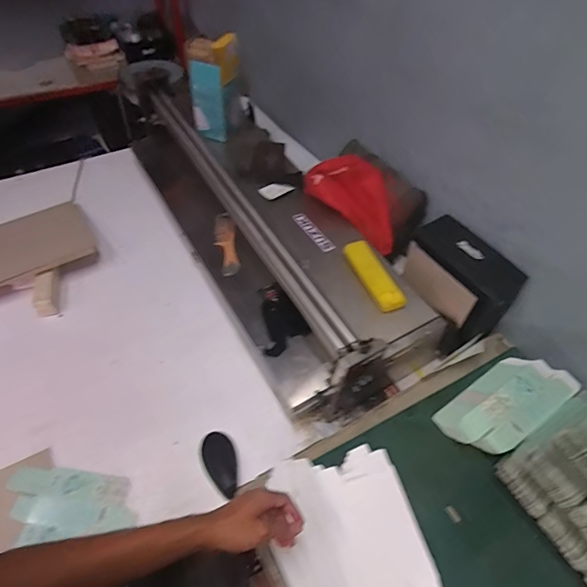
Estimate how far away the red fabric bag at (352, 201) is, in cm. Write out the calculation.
Opposite edges: (303, 175), (392, 247)
Real size parallel to the image plane ≈ 27.9 cm
Apparent size = sqrt((392 - 303)^2 + (247 - 175)^2) = 114 px
Focal length ≈ 400 px
Depth = focal length * real size / apparent size = 400 * 27.9 / 114 = 97.9 cm
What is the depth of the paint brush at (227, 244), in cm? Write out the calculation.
Opposite edges: (221, 213), (230, 276)
Real size parallel to the image plane ≈ 16.7 cm
Apparent size = sqrt((230 - 221)^2 + (276 - 213)^2) = 64 px
Depth = focal length * real size / apparent size = 400 * 16.7 / 64 = 104.4 cm
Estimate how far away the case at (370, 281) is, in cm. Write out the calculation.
Opposite edges: (351, 242), (398, 310)
Real size parallel to the image plane ≈ 17.5 cm
Apparent size = sqrt((398 - 351)^2 + (310 - 242)^2) = 83 px
Depth = focal length * real size / apparent size = 400 * 17.5 / 83 = 84.3 cm
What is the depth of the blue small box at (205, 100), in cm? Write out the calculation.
Opposite edges: (204, 62), (211, 139)
Real size parallel to the image plane ≈ 21.1 cm
Apparent size = sqrt((211 - 204)^2 + (139 - 62)^2) = 77 px
Depth = focal length * real size / apparent size = 400 * 21.1 / 77 = 109.6 cm
